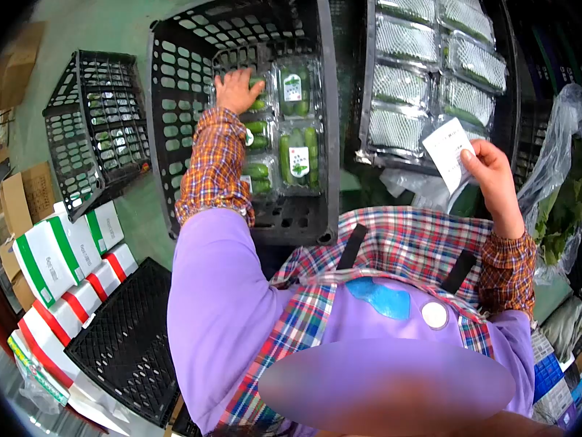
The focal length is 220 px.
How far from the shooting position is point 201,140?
1.114ft

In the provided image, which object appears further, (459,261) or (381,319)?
(459,261)

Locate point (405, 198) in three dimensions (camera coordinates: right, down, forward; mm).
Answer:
(327, -59, 577)

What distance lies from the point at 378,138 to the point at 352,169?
0.431ft

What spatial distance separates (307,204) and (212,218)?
0.291 metres

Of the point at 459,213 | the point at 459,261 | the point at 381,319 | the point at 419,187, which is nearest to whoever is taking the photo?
the point at 381,319

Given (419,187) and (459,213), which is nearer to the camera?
(419,187)

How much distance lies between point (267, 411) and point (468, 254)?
373 millimetres

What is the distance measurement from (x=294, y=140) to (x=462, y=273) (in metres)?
0.429

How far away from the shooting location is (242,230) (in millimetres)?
255

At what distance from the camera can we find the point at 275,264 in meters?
0.366

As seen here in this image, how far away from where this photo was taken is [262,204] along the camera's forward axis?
55.2cm

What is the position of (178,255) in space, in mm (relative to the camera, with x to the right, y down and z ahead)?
(-119, 38, 212)

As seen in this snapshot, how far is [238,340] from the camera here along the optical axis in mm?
136

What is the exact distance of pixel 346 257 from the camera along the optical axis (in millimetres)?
459

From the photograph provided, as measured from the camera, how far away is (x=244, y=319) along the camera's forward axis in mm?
148

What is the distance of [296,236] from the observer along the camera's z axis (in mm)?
389

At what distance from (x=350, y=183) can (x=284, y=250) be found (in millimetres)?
318

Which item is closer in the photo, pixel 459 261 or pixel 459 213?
pixel 459 261

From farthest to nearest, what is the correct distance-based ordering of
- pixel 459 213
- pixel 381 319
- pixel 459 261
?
pixel 459 213, pixel 459 261, pixel 381 319

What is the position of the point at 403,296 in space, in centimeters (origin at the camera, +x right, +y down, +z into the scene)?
(12.4, 8.6, 21.5)

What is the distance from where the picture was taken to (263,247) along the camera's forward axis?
382 mm

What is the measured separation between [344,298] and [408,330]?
7.7 centimetres
